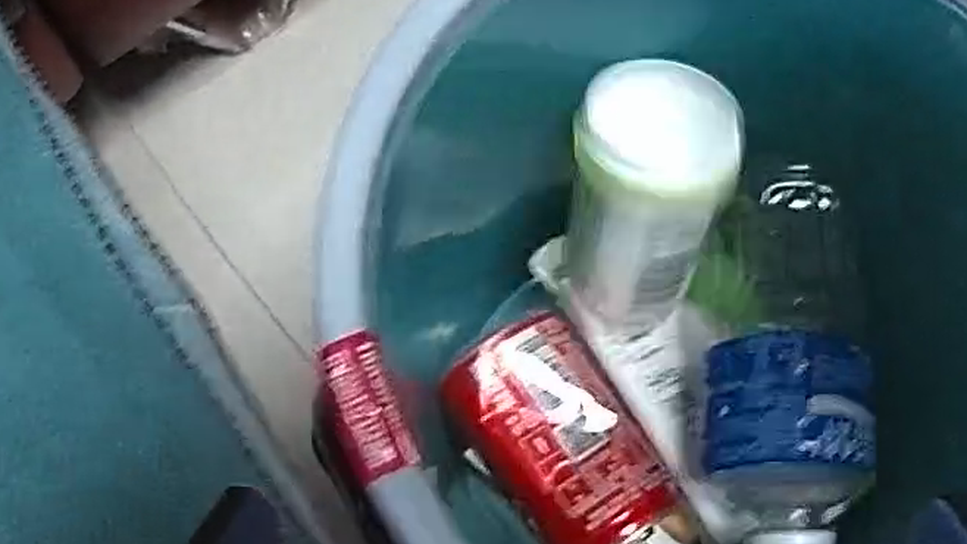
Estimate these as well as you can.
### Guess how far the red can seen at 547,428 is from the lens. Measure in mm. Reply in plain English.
Looking through the camera, the red can seen at 547,428 is about 359 millimetres away.

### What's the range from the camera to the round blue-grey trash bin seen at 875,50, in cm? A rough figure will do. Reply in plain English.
The depth of the round blue-grey trash bin seen at 875,50 is 28 centimetres.

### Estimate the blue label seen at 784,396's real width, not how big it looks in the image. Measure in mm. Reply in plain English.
The real-world width of the blue label seen at 784,396 is close to 58 millimetres.

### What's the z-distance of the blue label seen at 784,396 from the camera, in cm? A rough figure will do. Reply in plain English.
The blue label seen at 784,396 is at a depth of 30 centimetres.

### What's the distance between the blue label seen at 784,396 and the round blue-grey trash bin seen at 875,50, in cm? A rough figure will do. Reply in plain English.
Between the blue label seen at 784,396 and the round blue-grey trash bin seen at 875,50, the distance is 12 centimetres.

